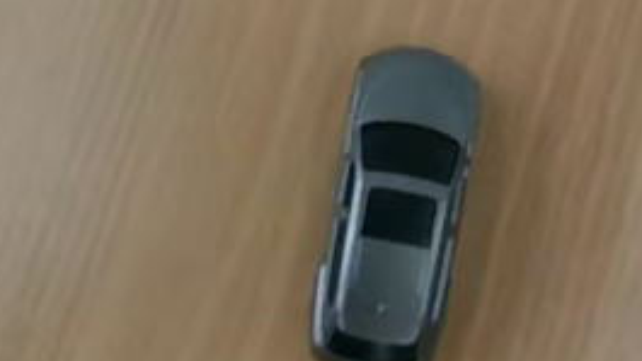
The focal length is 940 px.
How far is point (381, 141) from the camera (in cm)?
18.3
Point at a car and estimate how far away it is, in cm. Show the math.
Location: (396, 209)
Edge pixels: (336, 202), (458, 223)
Size in the image = √((458 − 336)² + (223 − 202)²) = 124 px
Physical size ≈ 2.4 cm
Depth = focal length × physical size / size in the image = 940 × 2.4 / 124 = 18.2 cm
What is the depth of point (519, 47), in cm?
20.7
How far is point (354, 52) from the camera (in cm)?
20.7
